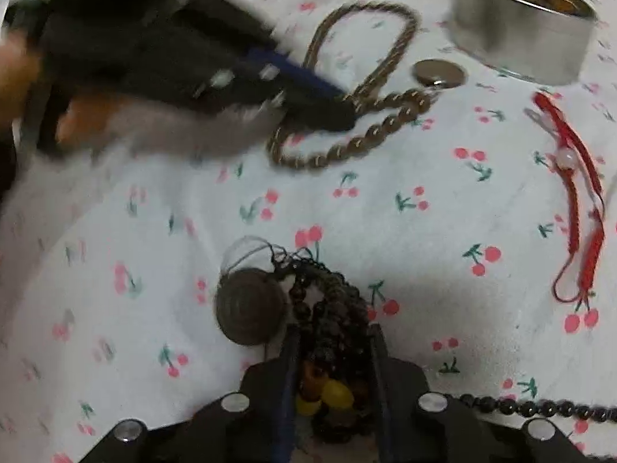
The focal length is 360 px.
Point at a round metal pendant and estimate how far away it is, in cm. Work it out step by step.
Position in the image: (250, 305)
Edge pixels: (215, 306), (286, 306)
Span in pixels = 286 − 215 = 71 px
Physical span ≈ 2.3 cm
Distance from the camera = focal length × physical span ÷ span in pixels = 360 × 2.3 ÷ 71 = 11.7 cm
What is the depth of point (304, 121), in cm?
14.1
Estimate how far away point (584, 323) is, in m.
0.09
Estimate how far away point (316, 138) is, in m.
0.14
